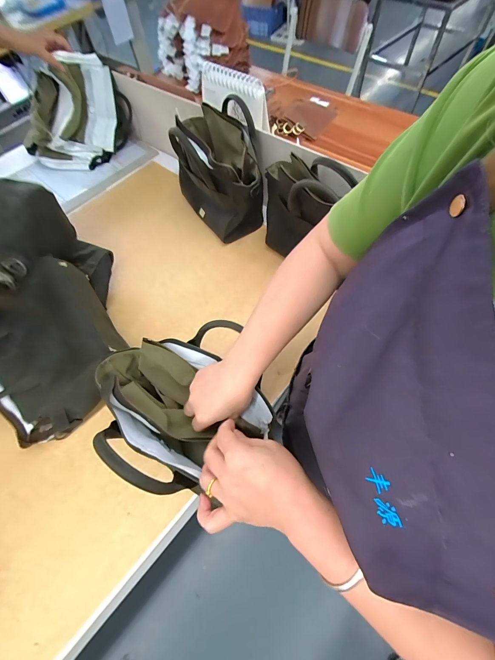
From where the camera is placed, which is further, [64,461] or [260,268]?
[260,268]

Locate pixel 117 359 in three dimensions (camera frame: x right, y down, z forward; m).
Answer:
(-0.194, 0.043, 0.428)

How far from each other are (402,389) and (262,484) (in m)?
0.15

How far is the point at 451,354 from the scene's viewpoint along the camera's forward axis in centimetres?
16.1

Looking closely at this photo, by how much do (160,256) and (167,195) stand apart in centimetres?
20.9

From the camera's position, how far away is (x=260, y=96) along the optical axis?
0.61 meters

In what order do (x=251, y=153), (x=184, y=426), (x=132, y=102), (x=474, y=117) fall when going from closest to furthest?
(x=474, y=117) → (x=184, y=426) → (x=251, y=153) → (x=132, y=102)

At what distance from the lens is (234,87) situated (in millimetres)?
626

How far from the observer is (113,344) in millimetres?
529

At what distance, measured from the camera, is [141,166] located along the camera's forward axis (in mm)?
883

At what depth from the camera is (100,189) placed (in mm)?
869

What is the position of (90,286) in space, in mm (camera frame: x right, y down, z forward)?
(-329, -92, 604)

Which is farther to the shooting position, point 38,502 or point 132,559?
point 38,502

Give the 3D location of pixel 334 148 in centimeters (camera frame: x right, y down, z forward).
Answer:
(26.0, -54.6, 86.6)

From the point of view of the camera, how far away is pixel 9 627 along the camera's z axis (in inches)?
16.29

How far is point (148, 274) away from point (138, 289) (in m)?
0.05

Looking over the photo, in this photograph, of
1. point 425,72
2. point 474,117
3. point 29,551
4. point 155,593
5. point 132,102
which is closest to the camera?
point 474,117

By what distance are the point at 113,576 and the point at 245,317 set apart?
19.01 inches

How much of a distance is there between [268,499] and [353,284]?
0.683 feet

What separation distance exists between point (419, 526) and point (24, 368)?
1.930 ft

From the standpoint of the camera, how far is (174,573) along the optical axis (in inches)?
41.75

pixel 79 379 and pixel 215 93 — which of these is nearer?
pixel 79 379

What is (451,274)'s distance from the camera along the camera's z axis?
6.39 inches
